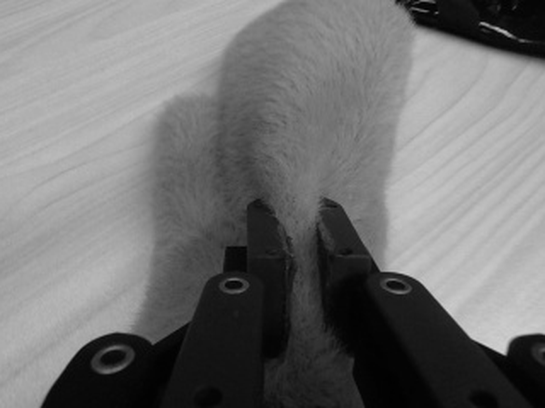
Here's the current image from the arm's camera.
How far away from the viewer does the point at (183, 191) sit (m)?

0.125

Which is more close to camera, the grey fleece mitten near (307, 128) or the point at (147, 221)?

grey fleece mitten near (307, 128)

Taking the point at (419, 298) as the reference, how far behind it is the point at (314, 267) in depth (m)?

0.021

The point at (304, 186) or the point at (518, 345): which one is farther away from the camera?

point at (304, 186)

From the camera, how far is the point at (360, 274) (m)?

0.080

